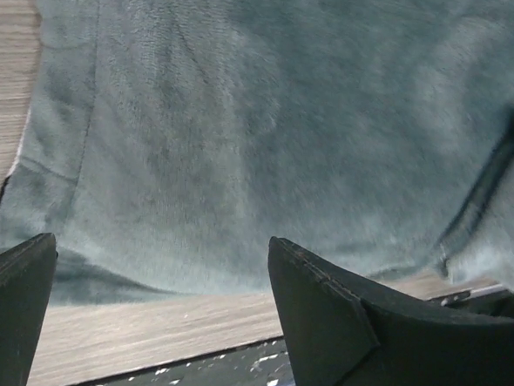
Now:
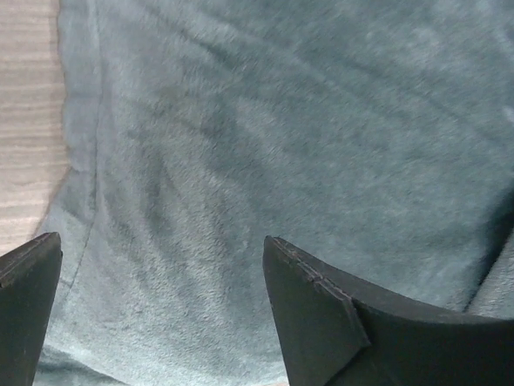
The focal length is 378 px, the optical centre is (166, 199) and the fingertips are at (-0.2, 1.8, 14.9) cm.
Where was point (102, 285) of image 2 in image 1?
[110, 175]
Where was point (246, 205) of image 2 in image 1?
[276, 71]
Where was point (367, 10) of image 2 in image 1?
out of view
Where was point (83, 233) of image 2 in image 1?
[82, 120]
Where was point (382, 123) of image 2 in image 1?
out of view
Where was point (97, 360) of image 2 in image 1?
[111, 258]
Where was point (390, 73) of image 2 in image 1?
out of view
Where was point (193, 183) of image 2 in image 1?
[210, 41]
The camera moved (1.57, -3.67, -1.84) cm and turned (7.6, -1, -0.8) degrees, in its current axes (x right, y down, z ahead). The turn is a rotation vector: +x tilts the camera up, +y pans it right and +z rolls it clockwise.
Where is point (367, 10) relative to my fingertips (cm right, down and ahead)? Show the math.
Same point in image 1: out of view, so can't triangulate
Depth ≈ 19.6 cm
Right of the camera ≈ 10.5 cm
Down from the camera ≈ -10.0 cm
From the fingertips = (right, down, depth) − fingertips = (10.5, -10.0, 19.6) − (-0.2, 1.8, 14.9) = (10.7, -11.8, 4.7) cm
Between the fingers? no
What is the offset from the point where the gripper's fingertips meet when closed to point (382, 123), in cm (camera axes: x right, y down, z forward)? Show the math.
Same point in image 1: out of view, so can't triangulate
Depth ≈ 21.5 cm
Right of the camera = (x − centre x) × depth ÷ focal length = (382 − 166) × 21.5 ÷ 378 = 12.3 cm
Down from the camera = (y − centre y) × depth ÷ focal length = (123 − 199) × 21.5 ÷ 378 = -4.3 cm
From the fingertips = (right, down, depth) − fingertips = (12.3, -4.3, 21.5) − (-0.2, 1.8, 14.9) = (12.5, -6.1, 6.6) cm
Between the fingers? no
